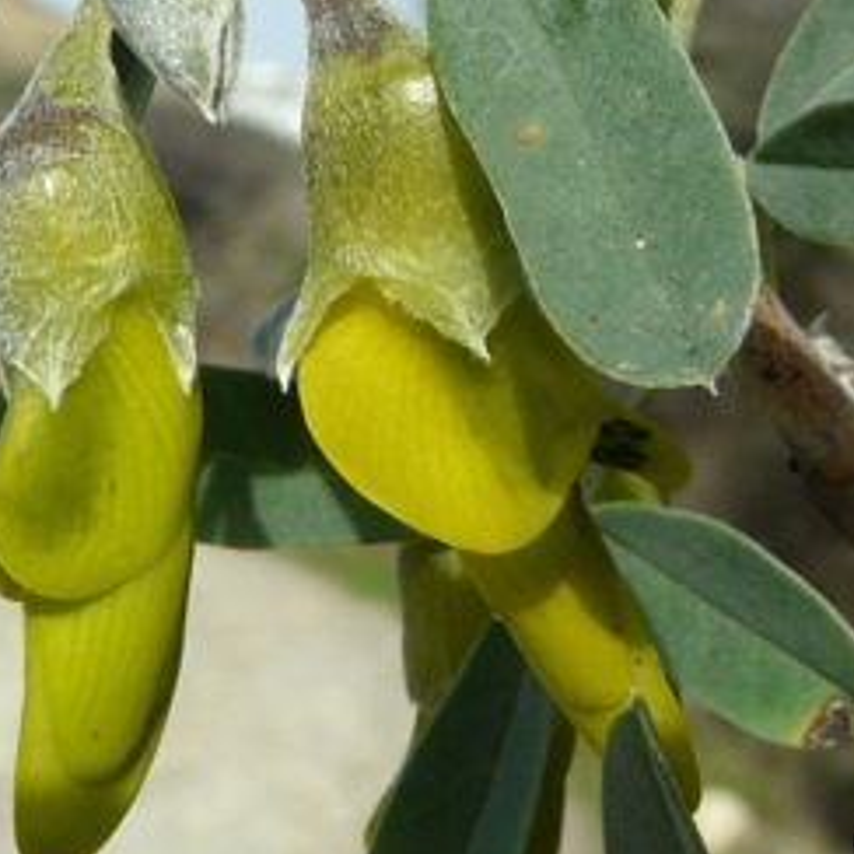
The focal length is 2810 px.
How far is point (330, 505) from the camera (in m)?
0.086
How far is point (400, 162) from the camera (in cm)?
6.9
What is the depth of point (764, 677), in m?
0.082
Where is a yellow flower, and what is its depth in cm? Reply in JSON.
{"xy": [85, 442], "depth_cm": 7.0}
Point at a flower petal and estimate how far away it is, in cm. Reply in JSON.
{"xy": [453, 418], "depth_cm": 6.9}
